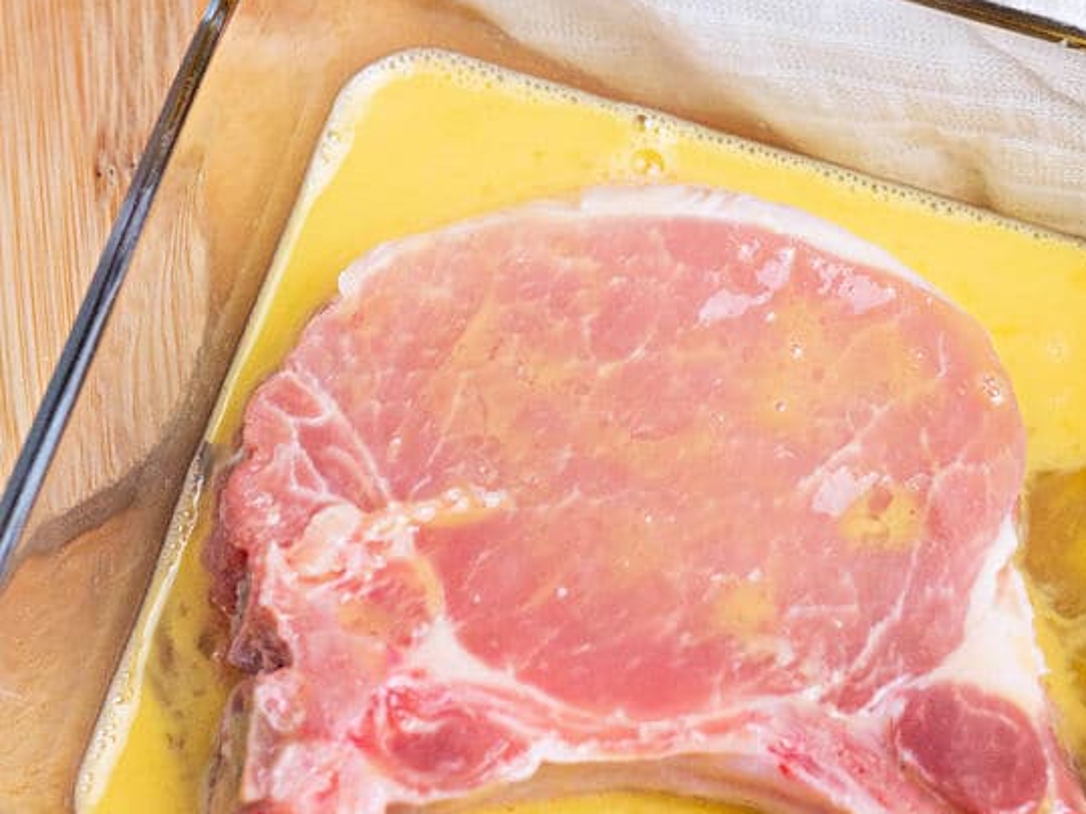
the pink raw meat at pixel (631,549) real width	12 centimetres
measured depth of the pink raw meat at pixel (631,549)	55 centimetres
